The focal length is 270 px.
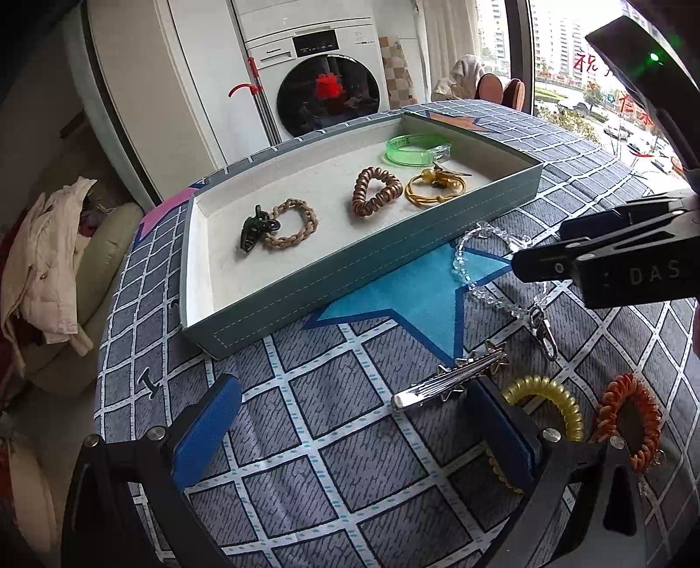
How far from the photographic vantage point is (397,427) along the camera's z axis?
0.109 meters

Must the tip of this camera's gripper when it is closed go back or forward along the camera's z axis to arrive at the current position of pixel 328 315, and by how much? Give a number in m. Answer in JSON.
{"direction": "forward", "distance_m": 0.024}

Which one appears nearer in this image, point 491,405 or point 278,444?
point 491,405

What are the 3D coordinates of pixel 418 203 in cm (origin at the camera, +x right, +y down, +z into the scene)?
(5.2, -7.6, 20.2)

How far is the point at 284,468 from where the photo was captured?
0.104m

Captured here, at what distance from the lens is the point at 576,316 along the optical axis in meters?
0.119

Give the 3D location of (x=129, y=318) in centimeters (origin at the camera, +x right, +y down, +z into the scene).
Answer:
(-21.7, 1.9, 19.5)

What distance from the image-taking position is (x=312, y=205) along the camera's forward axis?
0.751 ft

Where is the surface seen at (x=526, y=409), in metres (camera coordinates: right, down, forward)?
(0.080, 0.051, 0.099)

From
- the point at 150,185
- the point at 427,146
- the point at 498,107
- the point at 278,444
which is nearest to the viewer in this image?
the point at 278,444

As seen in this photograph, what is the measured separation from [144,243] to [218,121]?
3.311 ft

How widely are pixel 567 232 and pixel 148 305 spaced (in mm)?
354

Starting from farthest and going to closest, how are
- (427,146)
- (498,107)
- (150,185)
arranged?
(150,185)
(498,107)
(427,146)

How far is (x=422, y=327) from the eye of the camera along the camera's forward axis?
0.453 feet

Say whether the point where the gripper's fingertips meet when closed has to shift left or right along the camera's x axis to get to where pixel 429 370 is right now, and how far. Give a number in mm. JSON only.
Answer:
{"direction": "right", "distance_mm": 37}

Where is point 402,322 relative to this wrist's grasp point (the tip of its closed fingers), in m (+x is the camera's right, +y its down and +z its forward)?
(0.026, -0.022, 0.012)

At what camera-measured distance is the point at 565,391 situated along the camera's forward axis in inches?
3.55

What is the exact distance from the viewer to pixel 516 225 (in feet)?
0.569

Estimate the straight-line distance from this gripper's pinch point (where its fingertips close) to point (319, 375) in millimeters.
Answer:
18

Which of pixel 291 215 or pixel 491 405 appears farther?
pixel 291 215

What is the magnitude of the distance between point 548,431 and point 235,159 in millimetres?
1397

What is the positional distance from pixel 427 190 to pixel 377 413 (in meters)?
0.184

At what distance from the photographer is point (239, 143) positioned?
1.036m

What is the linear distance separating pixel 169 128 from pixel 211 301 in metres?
0.915

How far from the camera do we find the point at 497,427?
76 mm

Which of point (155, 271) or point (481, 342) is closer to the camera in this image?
point (481, 342)

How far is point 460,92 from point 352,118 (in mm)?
534
